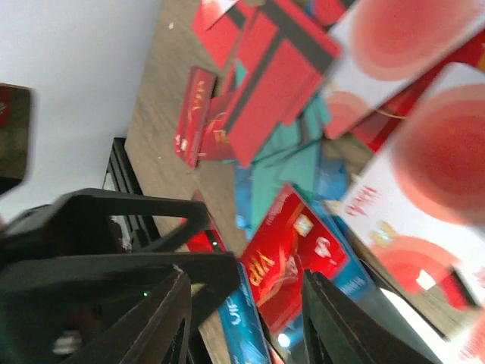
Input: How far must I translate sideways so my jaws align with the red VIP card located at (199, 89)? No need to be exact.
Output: With respect to the gripper tips, the lateral displacement of the red VIP card located at (199, 89) is 4 cm to the left.
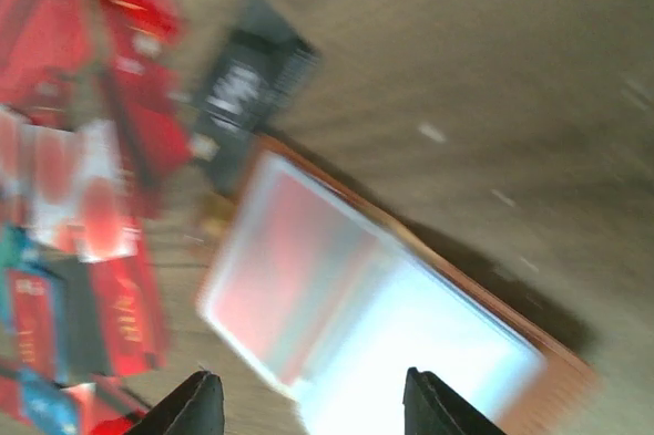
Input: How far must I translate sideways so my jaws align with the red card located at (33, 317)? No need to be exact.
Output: With respect to the gripper tips, the lateral displacement of the red card located at (33, 317) is 22 cm to the left.
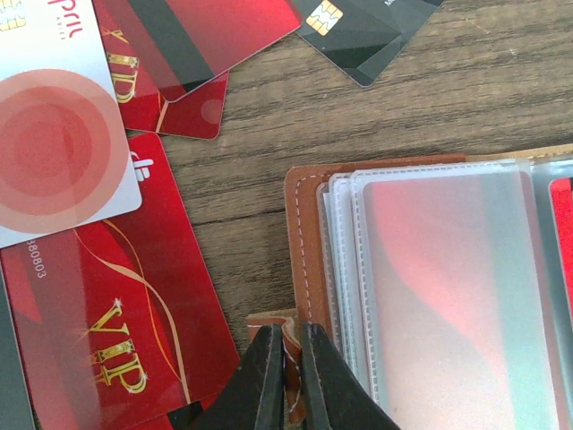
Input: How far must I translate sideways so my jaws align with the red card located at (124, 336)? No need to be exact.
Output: With respect to the gripper tips, the lateral displacement of the red card located at (124, 336) is 5 cm to the left.
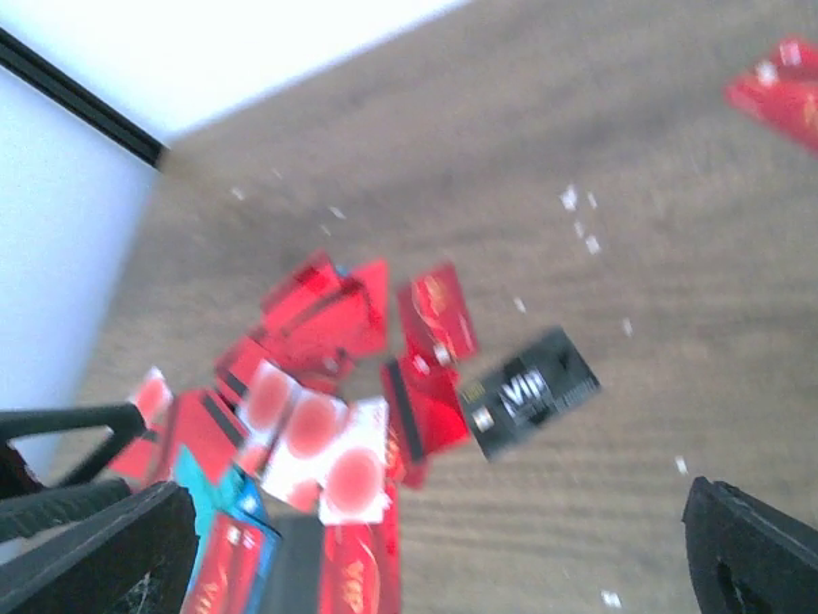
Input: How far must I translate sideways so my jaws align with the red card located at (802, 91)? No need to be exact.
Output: With respect to the gripper tips, the lateral displacement of the red card located at (802, 91) is 22 cm to the right.
